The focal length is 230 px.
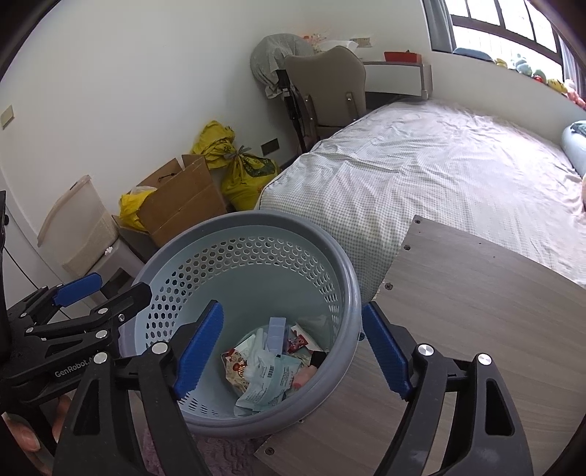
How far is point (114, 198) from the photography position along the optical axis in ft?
2.843

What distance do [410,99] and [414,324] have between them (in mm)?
1488

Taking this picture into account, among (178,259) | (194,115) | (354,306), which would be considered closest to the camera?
(354,306)

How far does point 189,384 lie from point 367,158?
0.635 metres

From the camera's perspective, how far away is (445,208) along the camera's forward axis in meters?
0.379

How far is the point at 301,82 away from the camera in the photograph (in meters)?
1.033

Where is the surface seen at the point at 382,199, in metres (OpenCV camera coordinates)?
(0.183, -0.095, 0.429)

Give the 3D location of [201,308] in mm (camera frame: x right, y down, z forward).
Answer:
(-148, 101, 330)

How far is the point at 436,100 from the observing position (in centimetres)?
102.0

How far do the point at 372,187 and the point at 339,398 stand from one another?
17.31 inches

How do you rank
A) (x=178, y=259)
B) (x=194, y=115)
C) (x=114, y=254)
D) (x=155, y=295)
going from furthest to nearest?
(x=194, y=115), (x=114, y=254), (x=178, y=259), (x=155, y=295)

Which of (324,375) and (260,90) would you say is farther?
(260,90)

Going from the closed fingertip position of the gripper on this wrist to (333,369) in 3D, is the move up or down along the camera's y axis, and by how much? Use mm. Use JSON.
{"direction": "down", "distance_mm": 52}

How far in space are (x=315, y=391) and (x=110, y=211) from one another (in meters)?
1.244

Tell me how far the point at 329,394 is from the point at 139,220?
89.4 centimetres

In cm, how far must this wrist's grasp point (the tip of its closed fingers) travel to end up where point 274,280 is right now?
22.7

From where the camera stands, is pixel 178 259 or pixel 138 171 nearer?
pixel 178 259

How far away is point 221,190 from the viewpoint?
129.9 centimetres

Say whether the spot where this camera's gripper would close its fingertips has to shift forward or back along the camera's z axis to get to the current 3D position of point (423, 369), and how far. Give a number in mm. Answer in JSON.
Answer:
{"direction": "back", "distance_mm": 70}

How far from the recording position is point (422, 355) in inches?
2.51

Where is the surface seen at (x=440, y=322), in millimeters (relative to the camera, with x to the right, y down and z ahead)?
(132, 69, 162)

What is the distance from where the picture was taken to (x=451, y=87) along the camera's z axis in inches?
37.33

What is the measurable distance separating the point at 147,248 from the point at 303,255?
1.146 meters

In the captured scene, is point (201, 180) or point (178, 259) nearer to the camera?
point (178, 259)

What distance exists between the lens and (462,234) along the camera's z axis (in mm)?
219

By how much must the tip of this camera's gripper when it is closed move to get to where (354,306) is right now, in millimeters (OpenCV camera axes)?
(49, 14, 47)

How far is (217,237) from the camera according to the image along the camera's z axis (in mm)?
306
